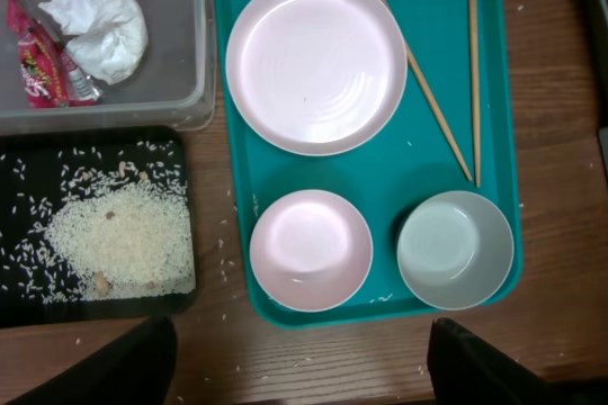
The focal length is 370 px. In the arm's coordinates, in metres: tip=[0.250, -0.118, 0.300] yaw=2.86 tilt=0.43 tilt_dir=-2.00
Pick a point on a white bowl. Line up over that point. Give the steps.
White bowl: at (456, 235)
Where the gripper would land: (284, 228)
Gap right in the picture ≈ 0.191 m
Gap up in the picture ≈ -0.009 m
Picture right, in the arm's axes = (cos(yaw), sin(yaw)) = (cos(2.86), sin(2.86)) = (-0.961, 0.278)
Picture up, in the arm's axes = (-sin(yaw), cos(yaw)) = (-0.278, -0.961)
Move = gap right * picture right + gap up * picture up = 0.191 * (-0.961, 0.278) + (-0.009) * (-0.278, -0.961) = (-0.181, 0.062) m
Target = tip + move = (0.250, -0.118) + (-0.181, 0.062) = (0.069, -0.056) m
Distance to move = sqrt((-0.181)^2 + 0.062^2) = 0.191 m
Lined up before moving (within 0.02 m)? 0.191 >= 0.02, so no
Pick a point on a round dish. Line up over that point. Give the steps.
Round dish: at (316, 62)
Where the gripper would land: (284, 228)
Gap right in the picture ≈ 0.034 m
Gap up in the picture ≈ 0.176 m
Picture right, in the arm's axes = (cos(yaw), sin(yaw)) = (cos(2.86), sin(2.86)) = (-0.961, 0.278)
Picture up, in the arm's axes = (-sin(yaw), cos(yaw)) = (-0.278, -0.961)
Move = gap right * picture right + gap up * picture up = 0.034 * (-0.961, 0.278) + 0.176 * (-0.278, -0.961) = (-0.082, -0.160) m
Target = tip + move = (0.250, -0.118) + (-0.082, -0.160) = (0.168, -0.278) m
Distance to move = sqrt((-0.082)^2 + (-0.160)^2) = 0.180 m
Lined up before moving (within 0.02 m)? 0.180 >= 0.02, so no
